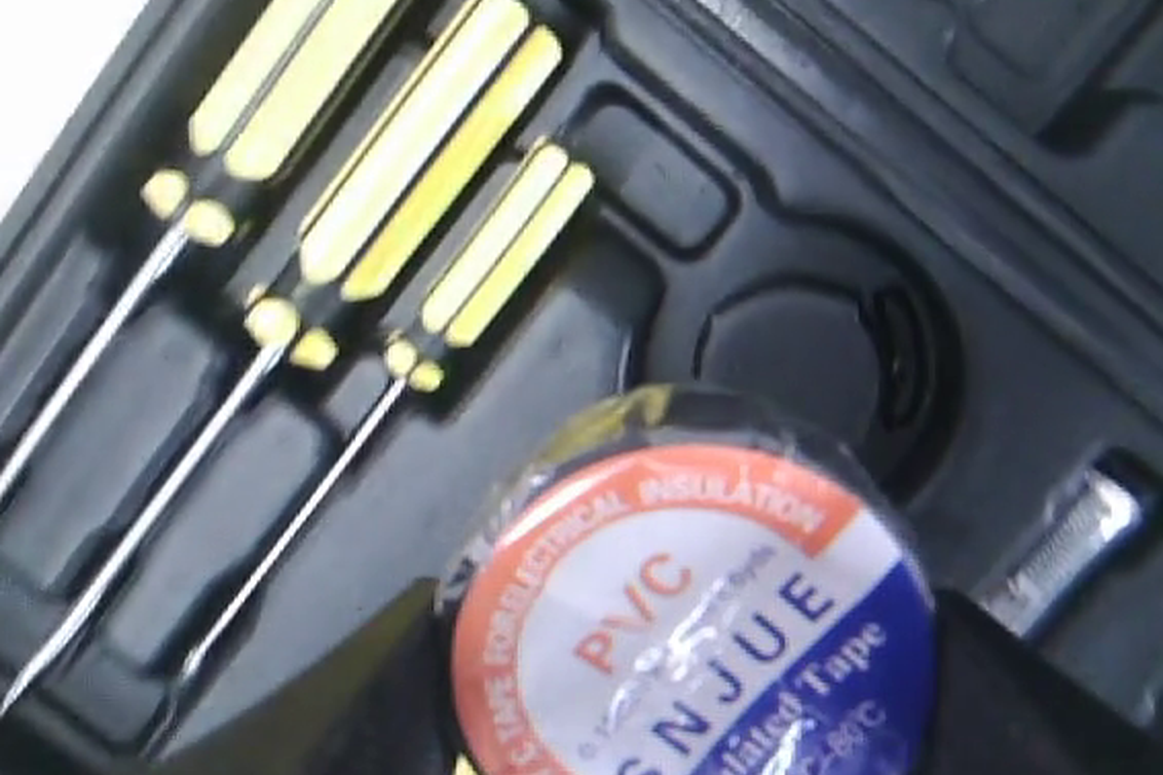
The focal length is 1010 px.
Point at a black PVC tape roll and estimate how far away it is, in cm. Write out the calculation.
Position in the image: (689, 662)
Edge pixels: (465, 545), (919, 739)
Span in the image = √((919 - 465)² + (739 - 545)²) = 494 px
Real span ≈ 5.2 cm
Distance from the camera = focal length × real span / span in the image = 1010 × 5.2 / 494 = 10.6 cm
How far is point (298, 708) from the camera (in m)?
0.086
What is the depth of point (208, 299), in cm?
19.9
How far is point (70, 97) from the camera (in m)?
0.200
